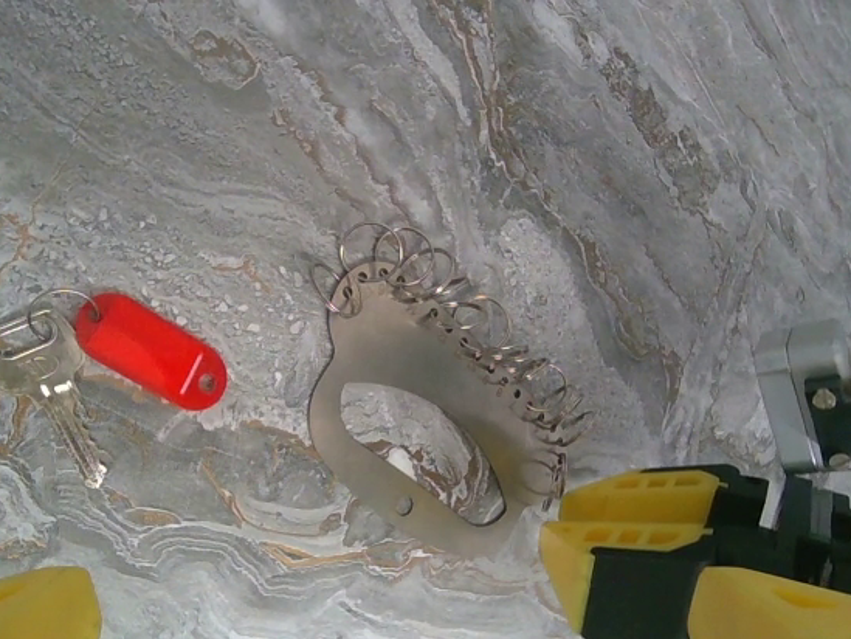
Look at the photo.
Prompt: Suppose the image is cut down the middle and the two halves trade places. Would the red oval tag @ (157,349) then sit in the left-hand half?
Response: no

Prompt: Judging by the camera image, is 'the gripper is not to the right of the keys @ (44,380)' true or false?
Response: false

